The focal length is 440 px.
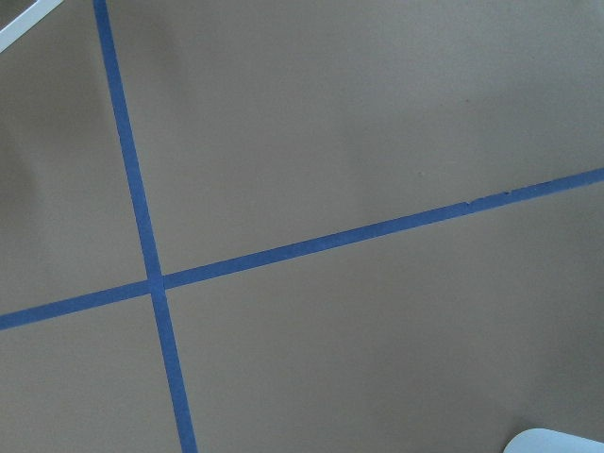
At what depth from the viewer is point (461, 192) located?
330 millimetres

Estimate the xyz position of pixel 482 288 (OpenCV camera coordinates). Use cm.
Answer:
(13.1, 4.3, 32.0)

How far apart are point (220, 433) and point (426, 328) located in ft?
0.524

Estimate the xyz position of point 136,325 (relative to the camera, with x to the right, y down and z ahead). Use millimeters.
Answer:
(-115, 67, 304)

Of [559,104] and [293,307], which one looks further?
[559,104]

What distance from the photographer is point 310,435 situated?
0.982 ft

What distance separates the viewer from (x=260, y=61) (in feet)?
1.106

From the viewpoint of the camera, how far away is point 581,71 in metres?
0.351

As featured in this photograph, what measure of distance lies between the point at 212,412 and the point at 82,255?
14.2 centimetres

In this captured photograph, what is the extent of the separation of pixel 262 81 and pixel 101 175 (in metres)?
0.138

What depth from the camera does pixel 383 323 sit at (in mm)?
313

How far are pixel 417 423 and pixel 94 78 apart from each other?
34.2 cm

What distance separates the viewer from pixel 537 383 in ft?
1.025

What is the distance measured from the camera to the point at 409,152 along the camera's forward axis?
1.091 feet

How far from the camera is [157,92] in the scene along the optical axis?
0.329 m

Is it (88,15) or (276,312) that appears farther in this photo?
(88,15)

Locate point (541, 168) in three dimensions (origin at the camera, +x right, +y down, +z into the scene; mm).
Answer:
(183, -47, 336)

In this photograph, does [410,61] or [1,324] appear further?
[410,61]

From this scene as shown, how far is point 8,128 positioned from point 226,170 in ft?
0.532

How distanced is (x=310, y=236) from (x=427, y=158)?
10.8 centimetres

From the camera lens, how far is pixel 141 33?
33.5 cm
